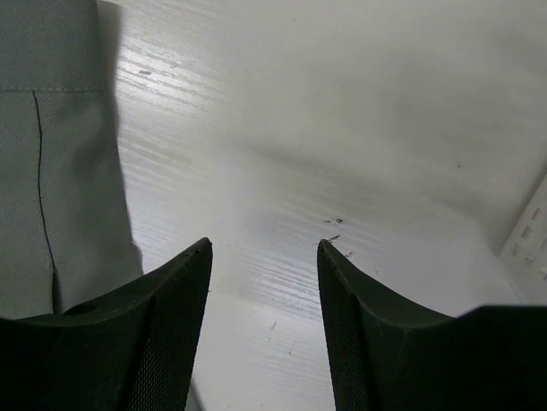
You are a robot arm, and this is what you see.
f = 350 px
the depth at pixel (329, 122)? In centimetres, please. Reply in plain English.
The range from the camera to pixel (329, 122) is 18.0 centimetres.
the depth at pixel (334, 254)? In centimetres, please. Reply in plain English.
The range from the camera to pixel (334, 254) is 12.4 centimetres.
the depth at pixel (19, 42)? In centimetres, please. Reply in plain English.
The range from the camera to pixel (19, 42) is 16.2 centimetres.
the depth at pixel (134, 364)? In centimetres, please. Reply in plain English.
The range from the camera to pixel (134, 364) is 7.0 centimetres.
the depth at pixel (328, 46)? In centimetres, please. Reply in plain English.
The range from the camera to pixel (328, 46) is 16.9 centimetres.
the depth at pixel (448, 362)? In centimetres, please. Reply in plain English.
The range from the camera to pixel (448, 362) is 4.2 centimetres.
